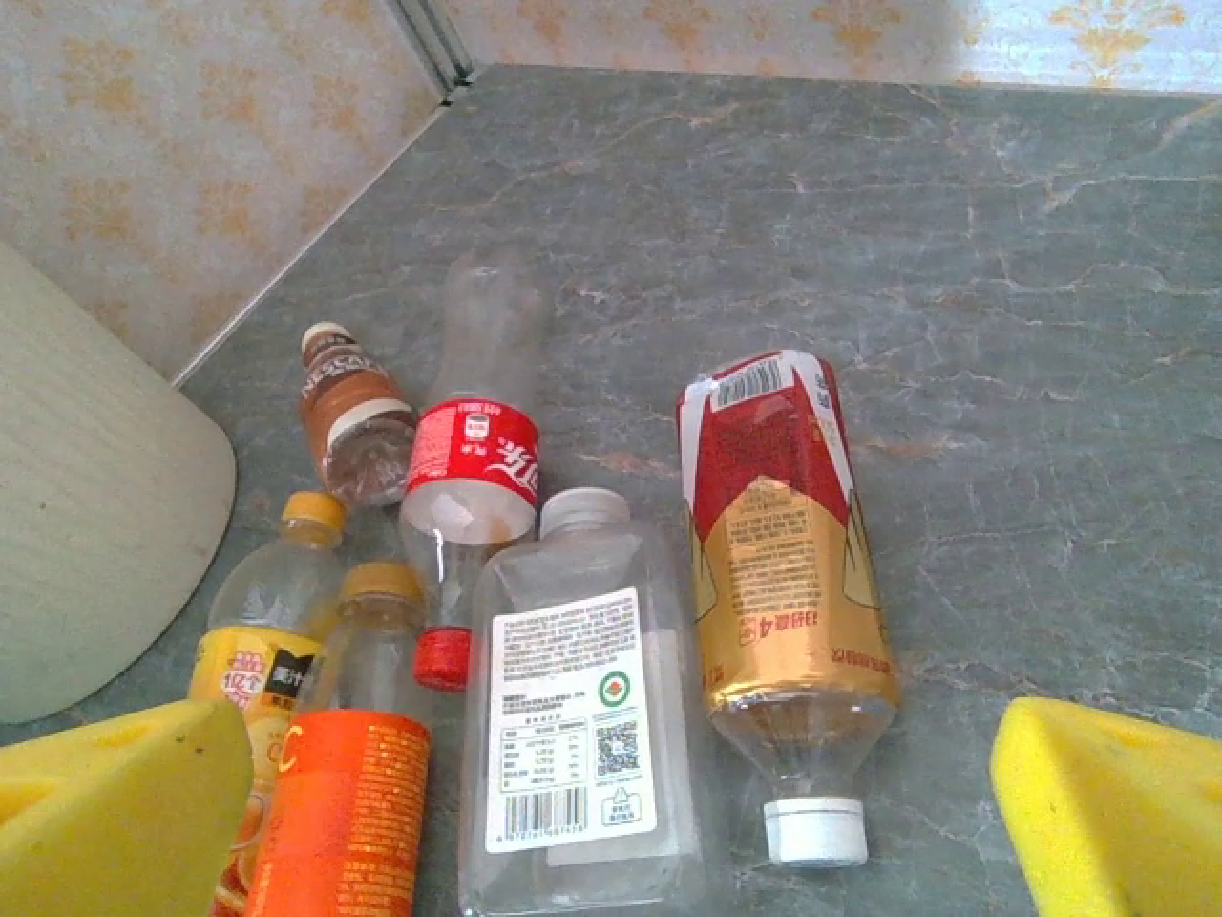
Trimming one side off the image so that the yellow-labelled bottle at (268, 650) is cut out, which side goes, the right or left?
left
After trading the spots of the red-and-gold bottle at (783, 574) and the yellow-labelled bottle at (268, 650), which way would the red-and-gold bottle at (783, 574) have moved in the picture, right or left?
left
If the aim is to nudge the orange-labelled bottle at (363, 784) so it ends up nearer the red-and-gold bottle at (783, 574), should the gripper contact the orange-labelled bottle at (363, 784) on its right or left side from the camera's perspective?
left
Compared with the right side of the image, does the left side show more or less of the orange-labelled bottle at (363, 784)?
more
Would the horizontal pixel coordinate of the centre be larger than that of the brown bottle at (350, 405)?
yes
